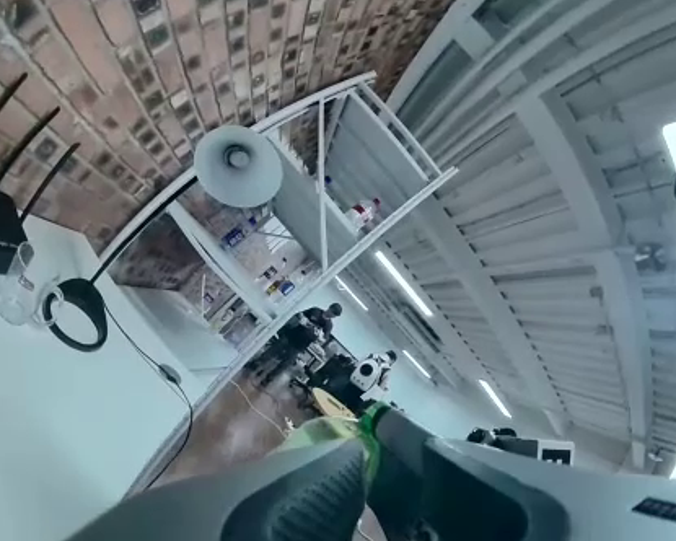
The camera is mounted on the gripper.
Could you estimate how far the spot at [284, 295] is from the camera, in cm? 138.9 centimetres.
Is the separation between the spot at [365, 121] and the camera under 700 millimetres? Nope.
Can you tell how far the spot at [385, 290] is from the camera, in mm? 4756 millimetres.
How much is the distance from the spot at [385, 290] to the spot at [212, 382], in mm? 4238 millimetres.
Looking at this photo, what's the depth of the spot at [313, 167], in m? 1.809 metres.
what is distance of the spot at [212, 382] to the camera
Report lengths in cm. 73.5 centimetres.
